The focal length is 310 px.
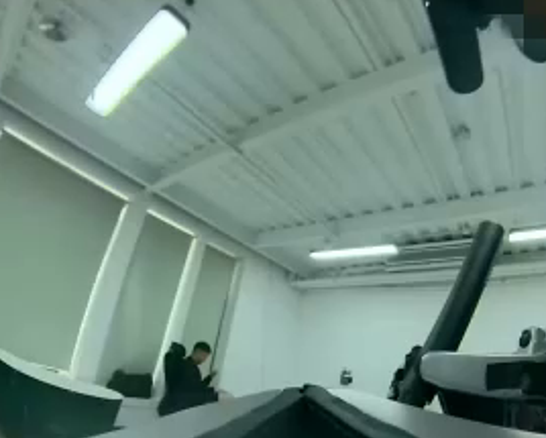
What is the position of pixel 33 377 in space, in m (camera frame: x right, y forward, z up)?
(-1.926, 1.944, -1.239)

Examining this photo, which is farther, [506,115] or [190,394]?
[190,394]

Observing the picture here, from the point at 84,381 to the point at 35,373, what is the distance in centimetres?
92.3

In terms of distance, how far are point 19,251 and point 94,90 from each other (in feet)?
6.297

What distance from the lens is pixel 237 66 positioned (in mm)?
2242

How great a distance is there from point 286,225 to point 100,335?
2783mm

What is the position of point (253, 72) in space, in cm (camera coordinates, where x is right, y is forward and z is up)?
(-15.8, 226.9, 114.1)

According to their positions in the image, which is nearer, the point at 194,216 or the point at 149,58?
the point at 149,58

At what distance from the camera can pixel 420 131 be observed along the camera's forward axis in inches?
95.24

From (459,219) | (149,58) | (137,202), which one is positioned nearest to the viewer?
(149,58)

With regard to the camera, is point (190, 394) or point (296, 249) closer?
point (190, 394)

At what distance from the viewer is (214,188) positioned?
12.694 ft

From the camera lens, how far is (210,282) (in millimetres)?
4351

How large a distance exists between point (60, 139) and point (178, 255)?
2.068 m

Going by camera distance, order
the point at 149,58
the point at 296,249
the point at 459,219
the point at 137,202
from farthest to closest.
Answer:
the point at 296,249 > the point at 137,202 > the point at 459,219 > the point at 149,58

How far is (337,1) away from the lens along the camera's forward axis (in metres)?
1.663

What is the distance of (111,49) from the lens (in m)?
1.913

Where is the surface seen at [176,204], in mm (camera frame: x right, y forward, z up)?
(-1334, 4154, 201)

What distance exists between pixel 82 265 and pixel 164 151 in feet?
5.286

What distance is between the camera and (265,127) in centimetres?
255.3

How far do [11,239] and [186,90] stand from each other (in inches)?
92.89

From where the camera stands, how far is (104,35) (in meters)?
2.071

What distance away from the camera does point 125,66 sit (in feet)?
6.100
